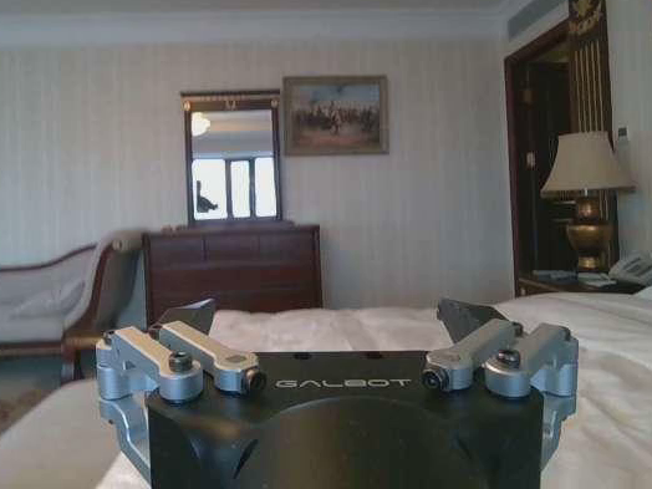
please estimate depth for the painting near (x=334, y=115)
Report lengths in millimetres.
3727 mm.
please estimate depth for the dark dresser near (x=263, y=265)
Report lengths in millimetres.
3203 mm.
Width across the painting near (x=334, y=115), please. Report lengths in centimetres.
78.1 cm.
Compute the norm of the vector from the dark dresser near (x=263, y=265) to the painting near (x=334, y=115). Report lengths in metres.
1.290 m.
